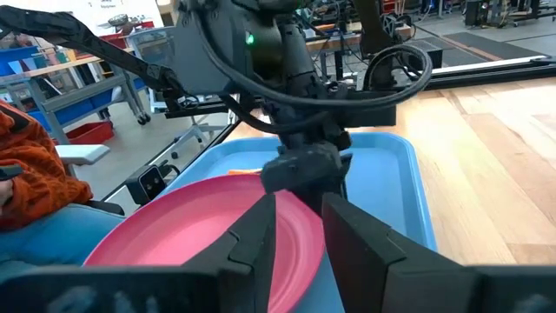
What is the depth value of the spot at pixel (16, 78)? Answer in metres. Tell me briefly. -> The depth is 2.58 metres.
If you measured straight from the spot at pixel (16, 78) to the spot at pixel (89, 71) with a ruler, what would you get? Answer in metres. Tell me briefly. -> Approximately 0.95 metres.
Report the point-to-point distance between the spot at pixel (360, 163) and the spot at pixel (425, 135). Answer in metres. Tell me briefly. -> Around 0.14 metres.
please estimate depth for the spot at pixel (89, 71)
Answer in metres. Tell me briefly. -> Close to 3.46 metres.
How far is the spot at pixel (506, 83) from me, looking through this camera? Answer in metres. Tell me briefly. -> Estimated at 0.61 metres.
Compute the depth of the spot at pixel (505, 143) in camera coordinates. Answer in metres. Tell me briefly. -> The spot at pixel (505, 143) sits about 0.40 metres away.
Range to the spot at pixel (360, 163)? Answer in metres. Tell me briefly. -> 0.42 metres from the camera.
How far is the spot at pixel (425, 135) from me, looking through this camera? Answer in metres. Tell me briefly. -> Close to 0.47 metres.
